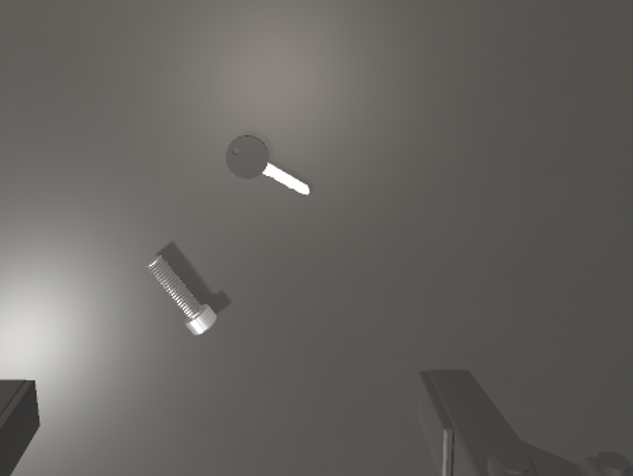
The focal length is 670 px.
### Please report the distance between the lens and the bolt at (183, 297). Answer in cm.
41.9 cm, roughly.

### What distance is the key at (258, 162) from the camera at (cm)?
Around 40.7 cm.

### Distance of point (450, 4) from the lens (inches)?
Depth: 15.4 in.

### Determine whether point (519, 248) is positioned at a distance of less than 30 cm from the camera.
no

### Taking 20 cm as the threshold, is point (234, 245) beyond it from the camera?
yes

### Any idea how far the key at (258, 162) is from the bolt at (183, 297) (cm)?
Roughly 9.6 cm in a straight line.

